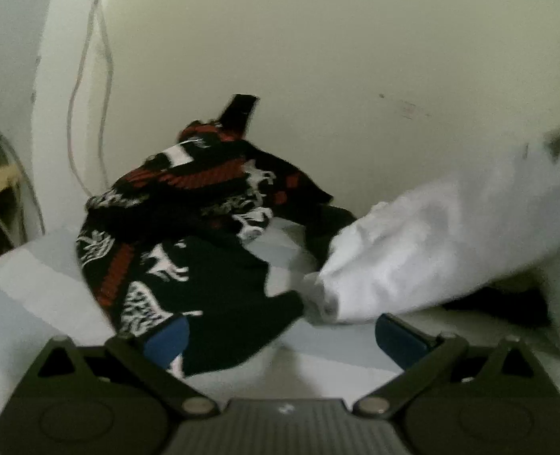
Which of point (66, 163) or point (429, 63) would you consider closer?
point (429, 63)

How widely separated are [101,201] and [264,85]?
0.975 ft

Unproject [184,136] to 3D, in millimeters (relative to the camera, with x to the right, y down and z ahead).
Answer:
(-129, -124, 376)

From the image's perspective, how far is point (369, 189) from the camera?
47.0 centimetres

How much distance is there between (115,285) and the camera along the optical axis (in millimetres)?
222

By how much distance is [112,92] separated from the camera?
0.453 m

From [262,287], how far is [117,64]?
1.602 feet

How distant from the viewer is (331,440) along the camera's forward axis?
44 millimetres

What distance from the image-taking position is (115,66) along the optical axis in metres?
0.433

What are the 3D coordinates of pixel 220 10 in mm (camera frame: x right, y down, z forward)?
(-97, -356, 382)

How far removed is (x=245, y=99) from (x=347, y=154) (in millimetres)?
180

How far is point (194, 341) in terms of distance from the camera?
16.3cm

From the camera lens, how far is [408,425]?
0.150ft

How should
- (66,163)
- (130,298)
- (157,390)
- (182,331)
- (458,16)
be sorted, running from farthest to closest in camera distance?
(66,163)
(458,16)
(130,298)
(182,331)
(157,390)

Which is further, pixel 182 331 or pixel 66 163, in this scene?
pixel 66 163

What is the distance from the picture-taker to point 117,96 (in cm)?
45.7

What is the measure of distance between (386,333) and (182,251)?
18.4 centimetres
